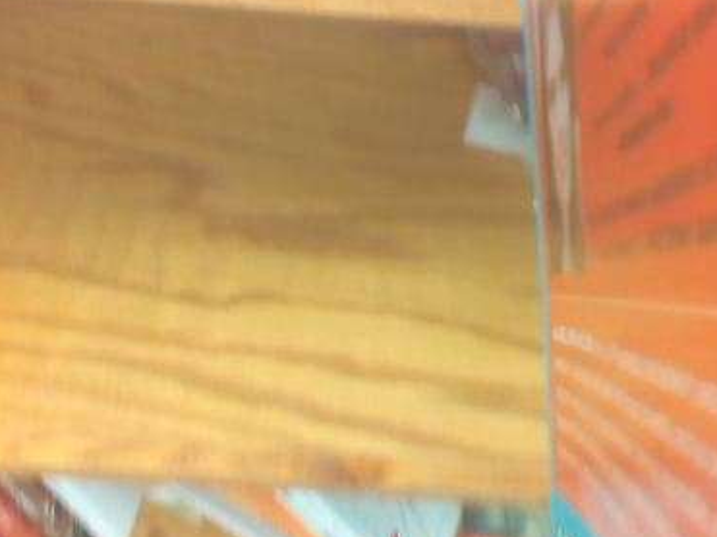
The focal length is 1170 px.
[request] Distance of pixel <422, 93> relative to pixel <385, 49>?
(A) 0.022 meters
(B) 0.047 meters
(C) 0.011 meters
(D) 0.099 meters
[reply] (B)
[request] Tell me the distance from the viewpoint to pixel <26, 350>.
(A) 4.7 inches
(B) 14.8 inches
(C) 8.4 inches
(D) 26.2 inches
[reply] (D)
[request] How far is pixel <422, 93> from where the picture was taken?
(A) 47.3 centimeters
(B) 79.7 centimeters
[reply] (B)
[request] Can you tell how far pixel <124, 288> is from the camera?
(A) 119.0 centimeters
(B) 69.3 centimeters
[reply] (B)
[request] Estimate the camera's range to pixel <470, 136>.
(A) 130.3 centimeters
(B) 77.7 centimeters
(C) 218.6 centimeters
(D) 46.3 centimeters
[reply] (B)
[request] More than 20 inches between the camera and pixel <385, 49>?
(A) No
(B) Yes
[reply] (B)
